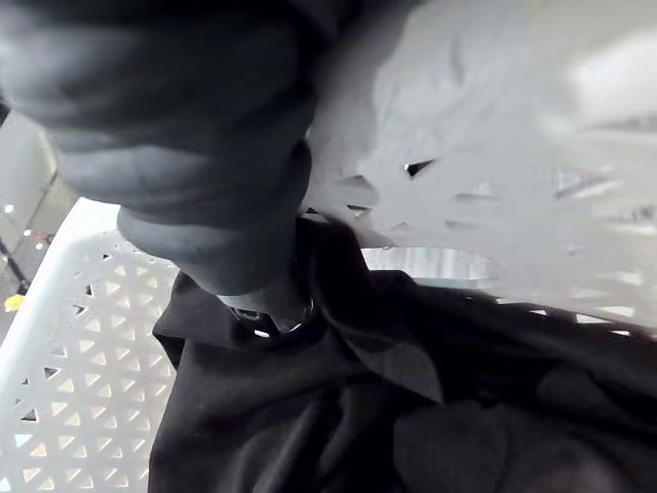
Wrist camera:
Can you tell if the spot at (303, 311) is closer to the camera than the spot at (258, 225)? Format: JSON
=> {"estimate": false}
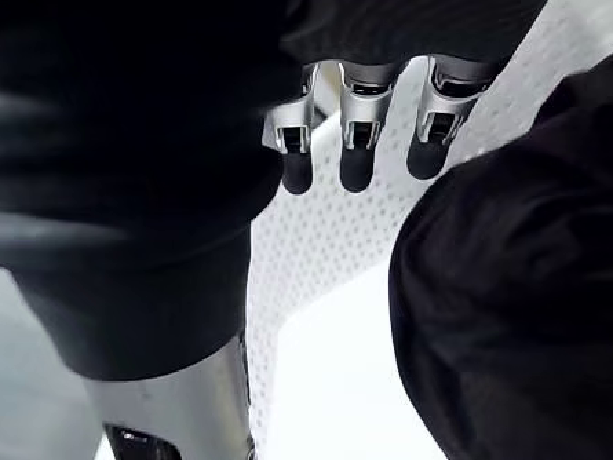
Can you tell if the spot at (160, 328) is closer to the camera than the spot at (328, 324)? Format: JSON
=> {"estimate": true}
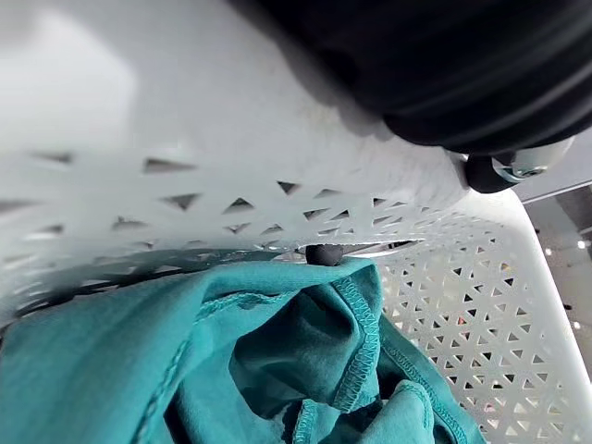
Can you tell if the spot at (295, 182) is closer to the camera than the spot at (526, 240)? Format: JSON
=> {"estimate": true}
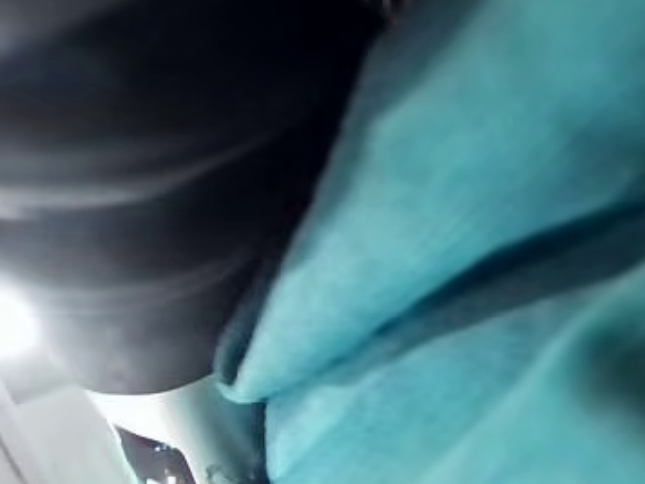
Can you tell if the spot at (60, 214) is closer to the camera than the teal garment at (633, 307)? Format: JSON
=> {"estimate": false}
